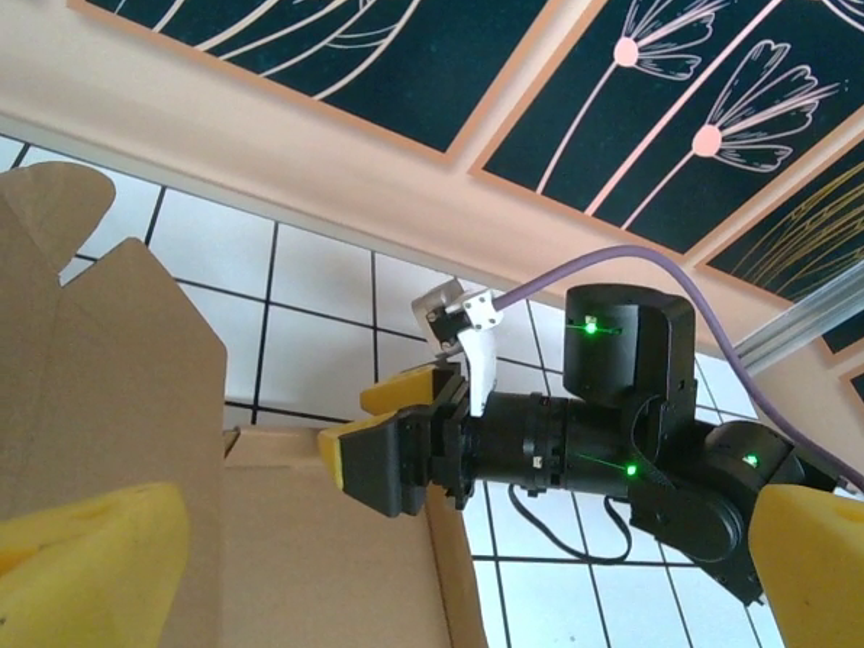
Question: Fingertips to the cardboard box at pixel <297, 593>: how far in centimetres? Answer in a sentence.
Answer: It measures 33.0 centimetres.

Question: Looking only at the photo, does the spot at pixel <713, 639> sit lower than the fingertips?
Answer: Yes.

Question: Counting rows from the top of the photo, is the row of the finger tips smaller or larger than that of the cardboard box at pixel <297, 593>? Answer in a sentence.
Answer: The row number is smaller for the finger tips.

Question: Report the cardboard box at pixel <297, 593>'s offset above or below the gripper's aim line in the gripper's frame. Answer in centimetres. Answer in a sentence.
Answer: Move the gripper 25.7 centimetres down.

